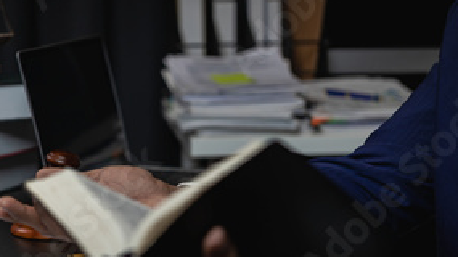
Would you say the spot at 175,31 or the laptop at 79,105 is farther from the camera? the spot at 175,31
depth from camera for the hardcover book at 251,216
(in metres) approximately 0.773 metres
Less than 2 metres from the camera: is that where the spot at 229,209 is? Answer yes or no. yes
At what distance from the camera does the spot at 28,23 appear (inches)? approximately 65.1 inches
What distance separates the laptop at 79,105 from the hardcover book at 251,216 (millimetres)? approximately 630 millimetres
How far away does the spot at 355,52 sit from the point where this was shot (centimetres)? approximately 178.4 centimetres
